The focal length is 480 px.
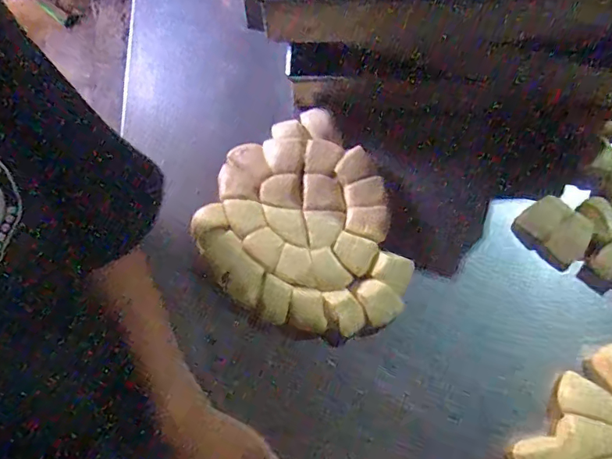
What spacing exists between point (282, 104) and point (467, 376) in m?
0.367

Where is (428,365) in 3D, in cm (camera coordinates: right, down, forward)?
(12.6, 14.1, 49.3)

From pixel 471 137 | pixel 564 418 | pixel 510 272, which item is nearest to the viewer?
pixel 564 418

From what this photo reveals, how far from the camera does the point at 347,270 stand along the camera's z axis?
508 millimetres

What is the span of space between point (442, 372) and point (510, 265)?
0.464 feet

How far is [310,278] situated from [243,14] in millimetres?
311

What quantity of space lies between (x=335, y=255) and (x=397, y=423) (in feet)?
0.595

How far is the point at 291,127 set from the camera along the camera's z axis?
0.563 m

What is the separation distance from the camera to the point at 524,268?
527 mm

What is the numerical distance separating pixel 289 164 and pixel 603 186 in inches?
14.13

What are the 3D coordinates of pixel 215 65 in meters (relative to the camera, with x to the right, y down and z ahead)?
(-0.113, -0.205, 0.596)

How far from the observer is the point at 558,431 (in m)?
0.467

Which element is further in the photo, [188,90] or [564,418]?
[188,90]

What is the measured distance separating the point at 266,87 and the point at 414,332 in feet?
1.076

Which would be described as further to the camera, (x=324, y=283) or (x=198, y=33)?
(x=198, y=33)

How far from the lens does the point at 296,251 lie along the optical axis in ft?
1.675

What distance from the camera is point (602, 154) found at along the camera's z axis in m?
0.544

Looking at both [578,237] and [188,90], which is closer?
[578,237]

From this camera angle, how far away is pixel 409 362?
1.613 feet

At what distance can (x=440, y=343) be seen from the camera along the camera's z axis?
0.501m

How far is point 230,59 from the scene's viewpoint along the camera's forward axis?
1.911 feet

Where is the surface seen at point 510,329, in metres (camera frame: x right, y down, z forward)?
(0.218, 0.107, 0.510)

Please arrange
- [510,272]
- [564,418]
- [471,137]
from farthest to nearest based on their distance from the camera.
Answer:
1. [471,137]
2. [510,272]
3. [564,418]
